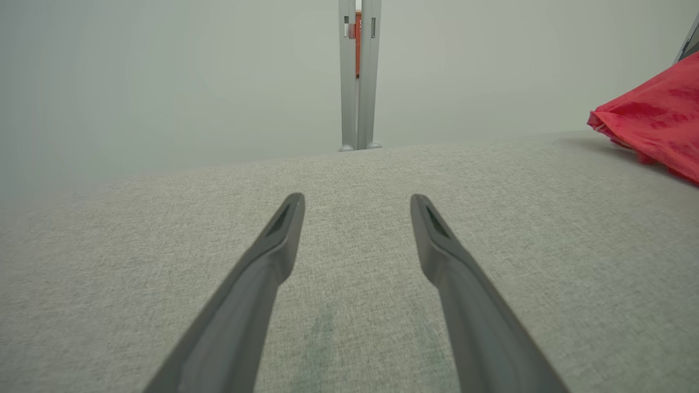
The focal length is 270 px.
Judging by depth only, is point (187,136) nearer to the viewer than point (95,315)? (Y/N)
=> N
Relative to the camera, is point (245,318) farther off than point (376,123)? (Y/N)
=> N
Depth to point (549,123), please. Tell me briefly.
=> About 75.2 cm from the camera.
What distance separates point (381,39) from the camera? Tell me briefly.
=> Approximately 53.2 cm.
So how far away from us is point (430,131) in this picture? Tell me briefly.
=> Approximately 67.3 cm.
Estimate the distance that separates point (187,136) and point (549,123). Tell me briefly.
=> ~94.3 cm
